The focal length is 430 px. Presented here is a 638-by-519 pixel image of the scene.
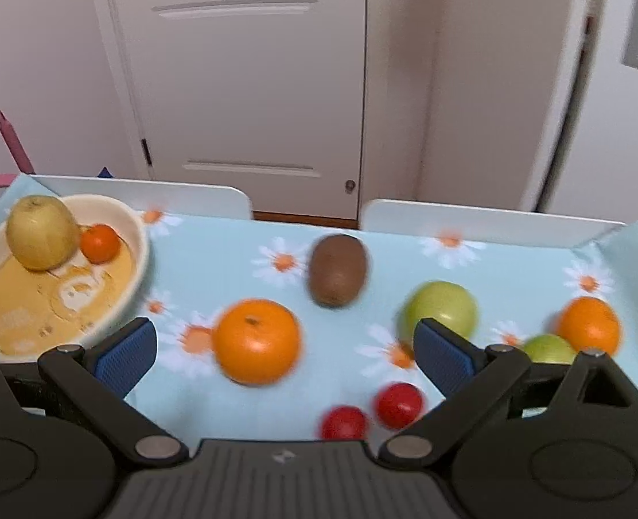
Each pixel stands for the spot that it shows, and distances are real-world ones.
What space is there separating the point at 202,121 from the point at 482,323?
1217mm

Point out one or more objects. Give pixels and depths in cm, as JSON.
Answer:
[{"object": "kiwi", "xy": [338, 278], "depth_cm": 32.9}, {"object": "plate", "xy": [139, 242], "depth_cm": 35.0}, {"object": "green apple", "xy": [440, 306], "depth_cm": 28.5}, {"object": "counter", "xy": [230, 248], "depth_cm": 38.5}, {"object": "large orange", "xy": [256, 341], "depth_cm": 26.9}]

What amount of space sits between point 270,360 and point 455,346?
0.175 metres

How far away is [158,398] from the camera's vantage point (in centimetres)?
28.1

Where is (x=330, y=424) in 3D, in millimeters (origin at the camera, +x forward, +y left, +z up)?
(251, -8, -102)

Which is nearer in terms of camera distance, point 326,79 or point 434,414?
point 434,414

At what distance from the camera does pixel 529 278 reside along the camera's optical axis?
14.23 inches

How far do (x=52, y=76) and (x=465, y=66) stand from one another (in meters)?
1.043

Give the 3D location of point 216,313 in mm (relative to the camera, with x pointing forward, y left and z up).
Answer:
(337, 82, -44)

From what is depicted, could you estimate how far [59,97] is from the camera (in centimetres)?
98.8

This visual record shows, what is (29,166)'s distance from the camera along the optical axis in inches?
20.94

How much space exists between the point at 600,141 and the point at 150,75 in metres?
1.267

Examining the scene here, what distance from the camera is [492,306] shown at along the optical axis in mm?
342

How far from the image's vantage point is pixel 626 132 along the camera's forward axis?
355 mm

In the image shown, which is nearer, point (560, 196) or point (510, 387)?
point (510, 387)

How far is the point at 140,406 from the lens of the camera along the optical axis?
0.903 ft

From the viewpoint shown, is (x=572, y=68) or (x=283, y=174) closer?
(x=572, y=68)

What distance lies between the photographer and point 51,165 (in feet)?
3.319
